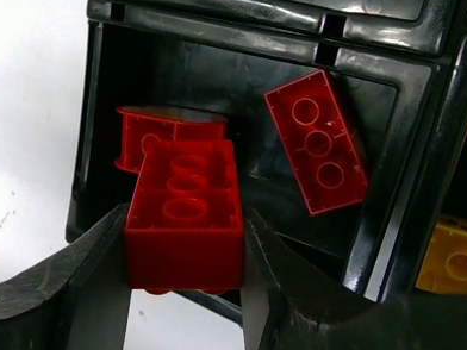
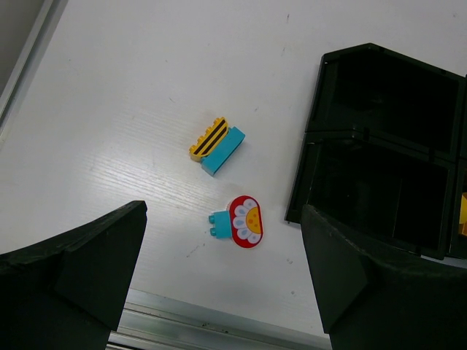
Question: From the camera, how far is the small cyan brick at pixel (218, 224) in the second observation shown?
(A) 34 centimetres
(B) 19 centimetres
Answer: A

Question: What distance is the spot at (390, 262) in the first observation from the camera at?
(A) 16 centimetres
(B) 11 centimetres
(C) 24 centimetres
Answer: A

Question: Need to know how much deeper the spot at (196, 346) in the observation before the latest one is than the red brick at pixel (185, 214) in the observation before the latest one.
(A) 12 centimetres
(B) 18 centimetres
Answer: B

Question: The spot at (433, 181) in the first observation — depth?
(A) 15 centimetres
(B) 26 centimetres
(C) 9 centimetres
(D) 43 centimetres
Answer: A

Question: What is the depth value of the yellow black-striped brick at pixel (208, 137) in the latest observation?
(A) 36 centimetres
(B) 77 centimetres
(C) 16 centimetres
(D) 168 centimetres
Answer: A

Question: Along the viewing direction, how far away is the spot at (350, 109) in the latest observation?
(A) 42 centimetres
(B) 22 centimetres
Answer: A

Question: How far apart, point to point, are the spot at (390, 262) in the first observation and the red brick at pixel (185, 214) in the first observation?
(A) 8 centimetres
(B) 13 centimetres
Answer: A

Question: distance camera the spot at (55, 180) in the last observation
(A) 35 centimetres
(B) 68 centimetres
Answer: A

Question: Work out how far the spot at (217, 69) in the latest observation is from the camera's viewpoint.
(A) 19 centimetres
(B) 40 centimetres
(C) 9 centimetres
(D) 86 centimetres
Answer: B

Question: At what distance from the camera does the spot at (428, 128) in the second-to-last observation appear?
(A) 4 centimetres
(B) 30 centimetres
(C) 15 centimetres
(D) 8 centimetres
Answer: C

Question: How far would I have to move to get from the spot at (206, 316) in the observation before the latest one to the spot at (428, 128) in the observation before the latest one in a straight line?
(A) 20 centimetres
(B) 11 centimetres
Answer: A

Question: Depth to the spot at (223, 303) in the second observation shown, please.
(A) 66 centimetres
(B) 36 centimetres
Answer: B

